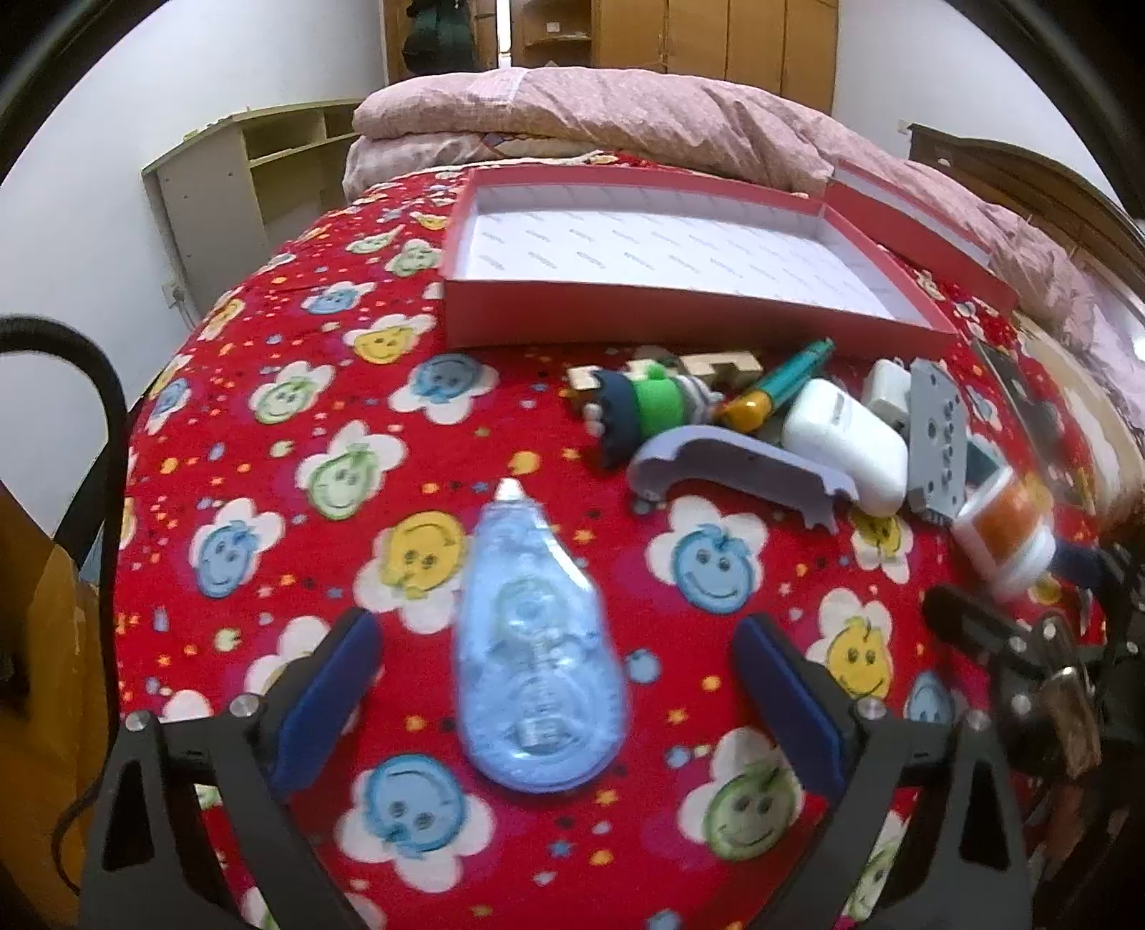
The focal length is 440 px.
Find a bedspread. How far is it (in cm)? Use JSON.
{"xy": [320, 456], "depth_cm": 14.5}
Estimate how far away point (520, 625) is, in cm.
10.6
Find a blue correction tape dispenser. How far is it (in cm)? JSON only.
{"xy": [542, 705], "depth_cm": 9.5}
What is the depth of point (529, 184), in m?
0.253
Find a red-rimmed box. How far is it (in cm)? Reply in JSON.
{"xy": [554, 253], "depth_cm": 22.2}
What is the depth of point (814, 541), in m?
0.128
